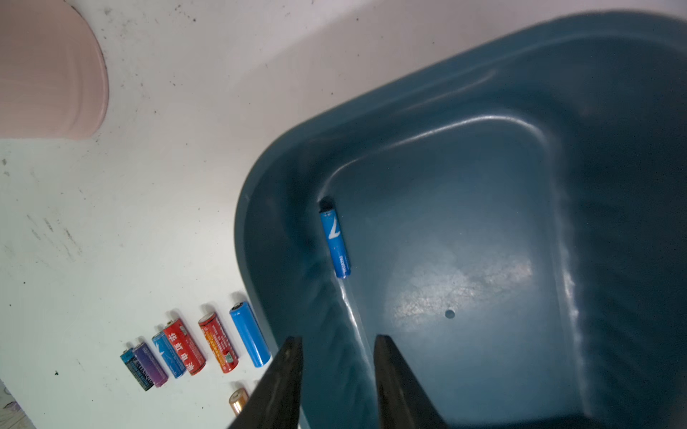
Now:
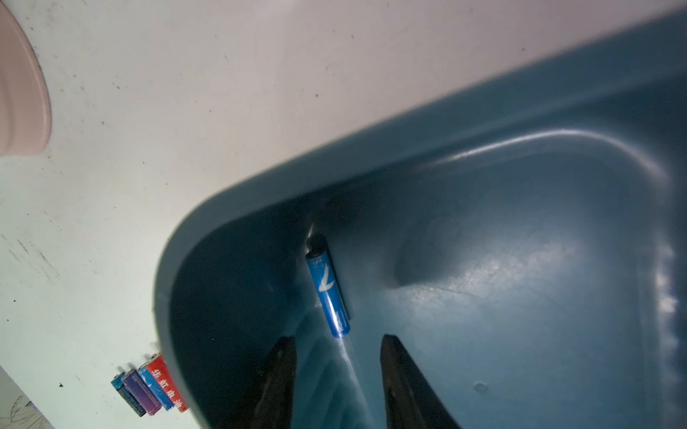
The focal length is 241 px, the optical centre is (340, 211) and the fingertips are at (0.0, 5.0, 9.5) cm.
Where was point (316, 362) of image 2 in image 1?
[323, 302]
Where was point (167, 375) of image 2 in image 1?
[183, 337]
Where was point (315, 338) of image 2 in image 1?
[323, 281]
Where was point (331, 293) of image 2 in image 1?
[337, 240]
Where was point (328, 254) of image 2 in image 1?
[335, 211]
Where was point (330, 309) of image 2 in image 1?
[336, 254]
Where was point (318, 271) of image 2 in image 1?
[329, 222]
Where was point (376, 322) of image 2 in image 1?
[371, 266]
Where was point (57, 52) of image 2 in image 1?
[124, 56]
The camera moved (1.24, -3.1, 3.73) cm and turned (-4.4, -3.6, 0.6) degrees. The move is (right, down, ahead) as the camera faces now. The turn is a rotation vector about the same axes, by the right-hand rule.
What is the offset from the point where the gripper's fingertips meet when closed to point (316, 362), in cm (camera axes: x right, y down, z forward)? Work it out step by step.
In image 1: (323, 302)
Lens distortion: small
With the camera's turn undone = (323, 302) rotated by (4.4, 3.6, -0.6) degrees = (339, 281)
Parallax in y = 281 - 362 = -81 px
Pixels from centre = 281 - 211 = 70 px
Depth = (focal length * move down - pixels from centre * move ahead) / parallax = (241 * (-3.1) - 70 * 3.73) / (-81) = (-747.1 - 261.1) / (-81) = -1008.2 / (-81) = 12.4 cm
Right of the camera: about -1.3 cm
Down from the camera: about 7.2 cm
From the fingertips = (right, down, depth) - fingertips = (-1.3, 7.2, 12.4) - (0.0, 5.0, 9.5) = (-1.3, 2.2, 2.9) cm
Between the fingers? no
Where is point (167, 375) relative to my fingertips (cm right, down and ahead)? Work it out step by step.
In image 1: (183, 337)
Lens distortion: small
With the camera's turn undone = (183, 337) rotated by (4.4, 3.6, -0.6) degrees = (210, 312)
Parallax in y = 312 - 375 = -63 px
Pixels from centre = 312 - 211 = 101 px
Depth = (focal length * move down - pixels from centre * move ahead) / parallax = (241 * (-3.1) - 101 * 3.73) / (-63) = (-747.1 - 376.73) / (-63) = -1123.83 / (-63) = 17.8 cm
Right of the camera: about -12.8 cm
Down from the camera: about 11.4 cm
From the fingertips = (right, down, depth) - fingertips = (-12.8, 11.4, 17.8) - (0.0, 5.0, 9.5) = (-12.8, 6.4, 8.3) cm
Between the fingers? no
